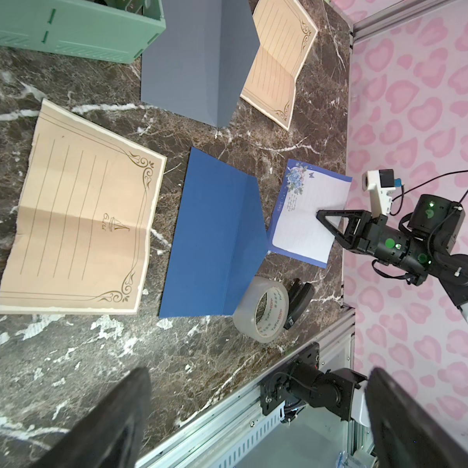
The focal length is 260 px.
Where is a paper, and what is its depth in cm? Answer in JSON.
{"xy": [76, 267], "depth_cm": 26.5}
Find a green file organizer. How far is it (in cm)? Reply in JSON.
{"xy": [78, 28], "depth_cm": 21.5}
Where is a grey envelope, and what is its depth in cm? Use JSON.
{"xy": [198, 59], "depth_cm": 35.5}
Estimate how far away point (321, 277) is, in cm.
63.5
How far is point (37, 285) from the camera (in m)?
0.242
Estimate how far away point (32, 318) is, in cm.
25.4
